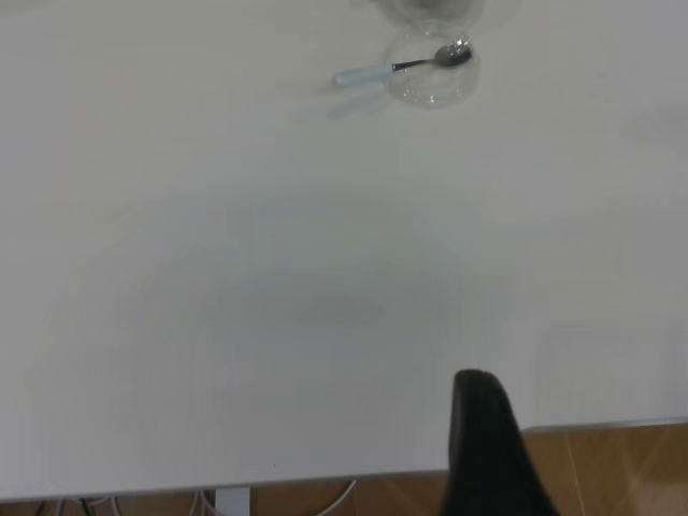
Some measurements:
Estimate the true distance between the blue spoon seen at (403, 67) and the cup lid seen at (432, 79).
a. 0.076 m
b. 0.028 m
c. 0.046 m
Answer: b
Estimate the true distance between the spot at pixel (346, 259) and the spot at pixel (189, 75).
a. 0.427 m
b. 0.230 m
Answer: b
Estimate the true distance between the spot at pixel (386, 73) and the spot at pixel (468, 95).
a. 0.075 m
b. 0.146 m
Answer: a
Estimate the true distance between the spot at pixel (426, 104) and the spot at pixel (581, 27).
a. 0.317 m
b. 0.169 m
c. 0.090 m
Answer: b
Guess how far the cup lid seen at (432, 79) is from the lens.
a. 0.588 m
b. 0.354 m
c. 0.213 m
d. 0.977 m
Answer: a
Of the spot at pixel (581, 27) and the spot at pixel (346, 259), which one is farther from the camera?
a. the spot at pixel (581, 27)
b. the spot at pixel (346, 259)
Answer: a
